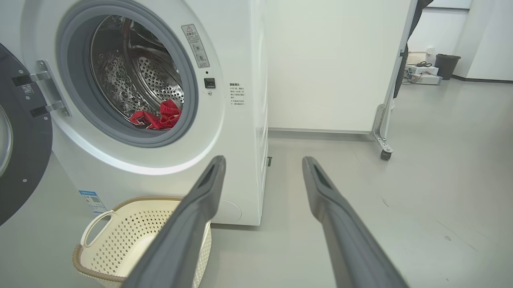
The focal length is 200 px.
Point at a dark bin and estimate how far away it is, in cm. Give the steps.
Location: (446, 62)
Endpoints: (434, 65), (454, 68)
Apparent size = √((454 − 434)² + (68 − 65)²) = 20 px
Actual size ≈ 22.5 cm
Depth = focal length × actual size / apparent size = 200 × 22.5 / 20 = 225.0 cm
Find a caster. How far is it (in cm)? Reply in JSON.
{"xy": [385, 155], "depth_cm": 88.1}
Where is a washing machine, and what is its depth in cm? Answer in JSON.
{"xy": [134, 75], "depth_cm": 70.0}
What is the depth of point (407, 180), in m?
0.762
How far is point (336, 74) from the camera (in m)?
0.881
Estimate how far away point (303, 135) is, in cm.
110.9
